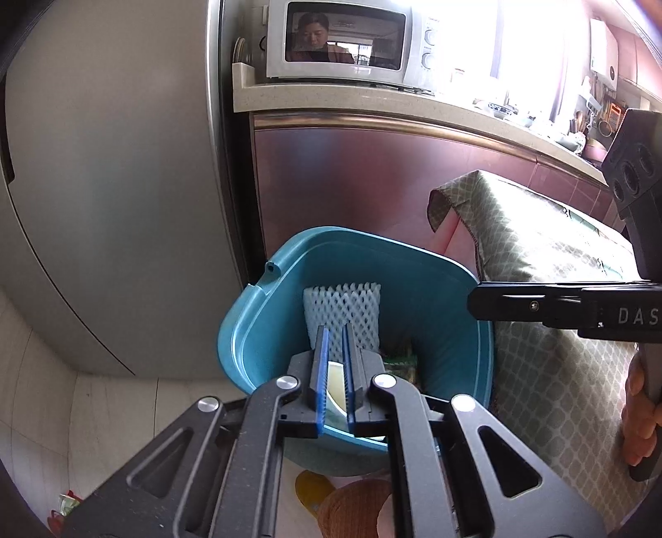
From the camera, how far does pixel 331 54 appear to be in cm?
43.5

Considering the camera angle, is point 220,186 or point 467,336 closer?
point 467,336

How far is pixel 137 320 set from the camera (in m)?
0.466

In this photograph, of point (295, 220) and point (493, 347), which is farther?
point (295, 220)

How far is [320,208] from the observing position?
0.497 meters

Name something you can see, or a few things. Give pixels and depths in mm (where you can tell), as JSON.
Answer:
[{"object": "window", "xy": [530, 46]}, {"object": "pale speckled stone countertop", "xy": [331, 102], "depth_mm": 353}, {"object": "white microwave oven", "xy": [352, 42]}, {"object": "tall brushed-steel refrigerator", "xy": [112, 199]}]

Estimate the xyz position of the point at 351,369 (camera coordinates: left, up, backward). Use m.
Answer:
(-0.006, -0.037, -0.088)

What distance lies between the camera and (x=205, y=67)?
0.210 meters

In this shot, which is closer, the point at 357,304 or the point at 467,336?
the point at 467,336

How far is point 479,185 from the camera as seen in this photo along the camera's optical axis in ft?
1.002

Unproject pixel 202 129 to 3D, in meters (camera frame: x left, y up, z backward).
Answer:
(0.171, 0.180, -0.265)

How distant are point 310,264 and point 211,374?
65.2 cm

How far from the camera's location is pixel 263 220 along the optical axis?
49.1 centimetres

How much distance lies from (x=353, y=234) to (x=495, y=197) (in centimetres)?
18.4

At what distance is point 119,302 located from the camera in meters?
0.418

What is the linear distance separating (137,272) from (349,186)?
44.8cm

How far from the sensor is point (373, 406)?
0.235 ft

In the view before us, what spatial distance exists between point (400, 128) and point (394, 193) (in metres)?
0.139
